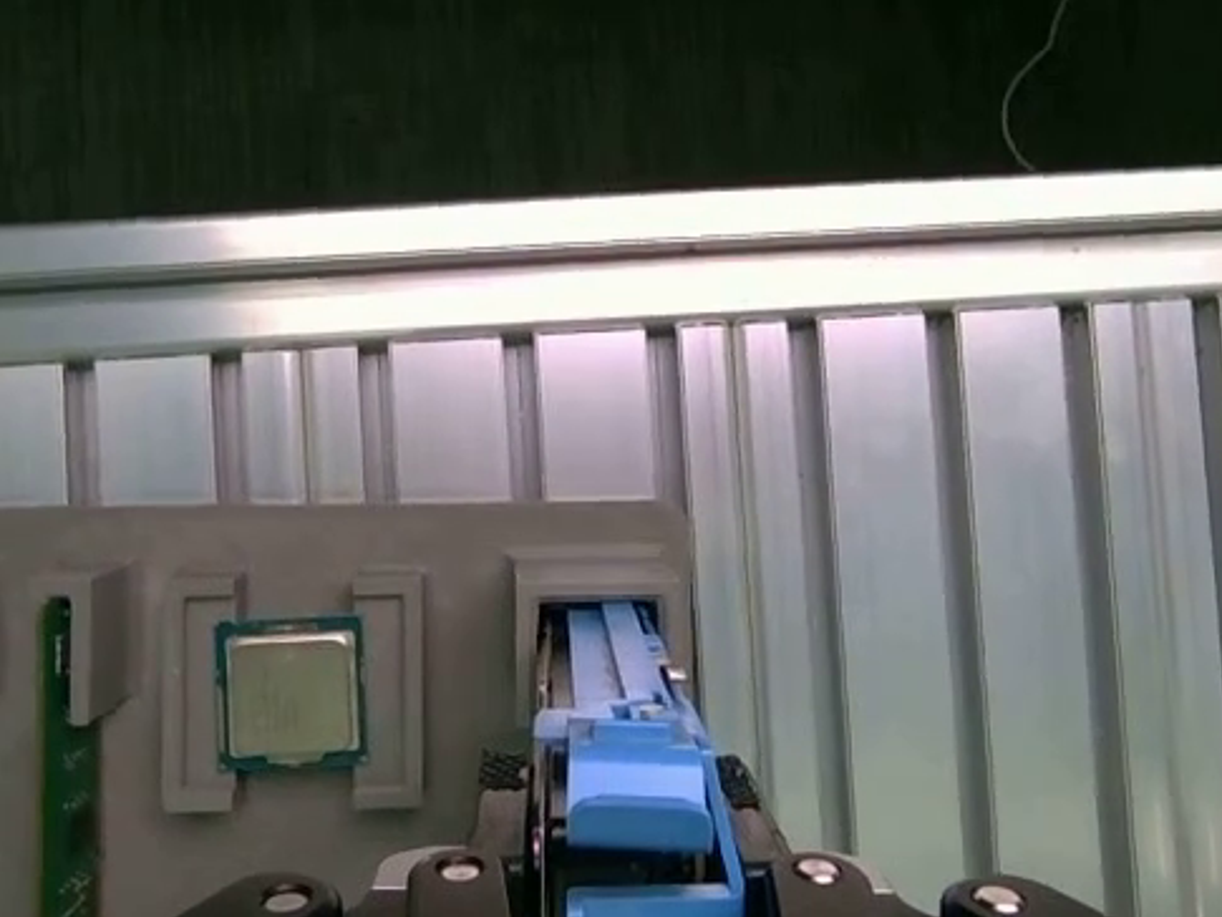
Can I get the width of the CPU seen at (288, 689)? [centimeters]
3.6 cm.

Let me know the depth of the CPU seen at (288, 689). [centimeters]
24.7 cm.

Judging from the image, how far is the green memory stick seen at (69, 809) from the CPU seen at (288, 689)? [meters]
0.059 m.

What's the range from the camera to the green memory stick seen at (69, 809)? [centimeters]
24.0 cm.

